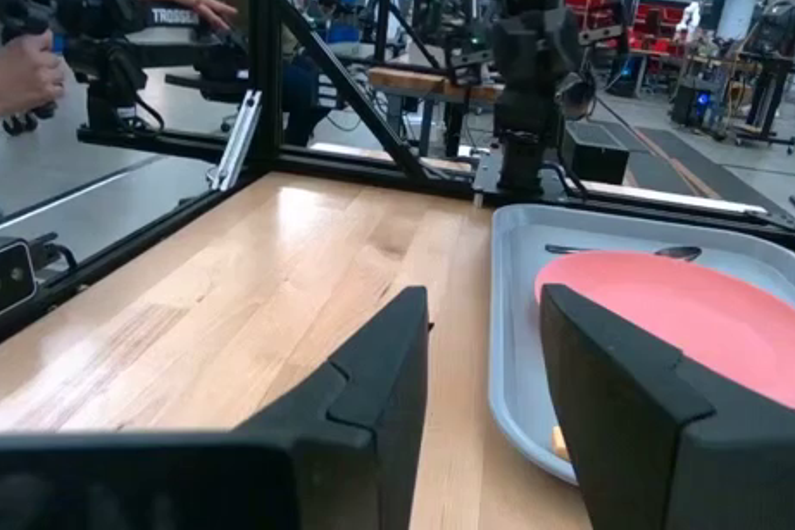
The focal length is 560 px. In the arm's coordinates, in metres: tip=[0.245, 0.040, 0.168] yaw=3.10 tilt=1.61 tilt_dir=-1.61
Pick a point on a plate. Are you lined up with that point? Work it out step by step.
Plate: pixel (692, 323)
Where the gripper would land if lowered straight down: below the picture
Offset right in the picture ~ 0.230 m
Offset up in the picture ~ 0.341 m
Picture right, in the arm's axes = (cos(yaw), sin(yaw)) = (cos(3.10), sin(3.10)) = (-0.999, 0.042)
Picture up, in the arm's axes = (-sin(yaw), cos(yaw)) = (-0.042, -0.999)
Move = offset right * picture right + offset up * picture up = 0.230 * (-0.999, 0.042) + 0.341 * (-0.042, -0.999) = (-0.244, -0.331) m
New position = tip + move = (0.245, 0.040) + (-0.244, -0.331) = (0.001, -0.291) m
Length of the move = sqrt((-0.244)**2 + (-0.331)**2) = 0.411 m
Lined up (within 0.02 m)? 0.411 >= 0.02, so no
